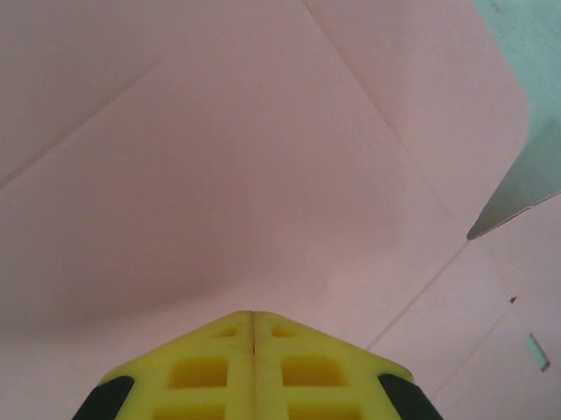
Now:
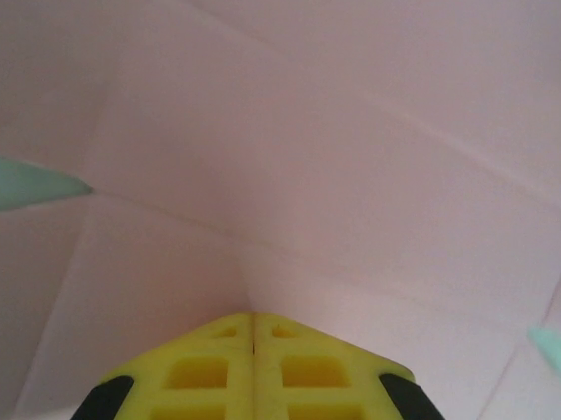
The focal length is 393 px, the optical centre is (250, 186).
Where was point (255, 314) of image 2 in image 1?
on the gripper
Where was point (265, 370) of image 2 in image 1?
on the gripper
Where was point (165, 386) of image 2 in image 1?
on the gripper
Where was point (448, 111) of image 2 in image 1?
out of view
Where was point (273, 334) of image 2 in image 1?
on the gripper
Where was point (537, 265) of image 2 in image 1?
out of view
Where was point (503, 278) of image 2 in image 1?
out of view
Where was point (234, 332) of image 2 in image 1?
on the gripper
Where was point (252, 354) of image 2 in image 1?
on the gripper
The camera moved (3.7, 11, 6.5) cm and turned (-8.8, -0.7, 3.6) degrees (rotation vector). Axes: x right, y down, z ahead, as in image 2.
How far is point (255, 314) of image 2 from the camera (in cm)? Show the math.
Match in image 1: it moves with the camera, so can't triangulate
Depth by eye ~ 8.8 cm
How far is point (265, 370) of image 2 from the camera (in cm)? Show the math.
Match in image 1: it moves with the camera, so can't triangulate
Depth by eye ~ 6.4 cm
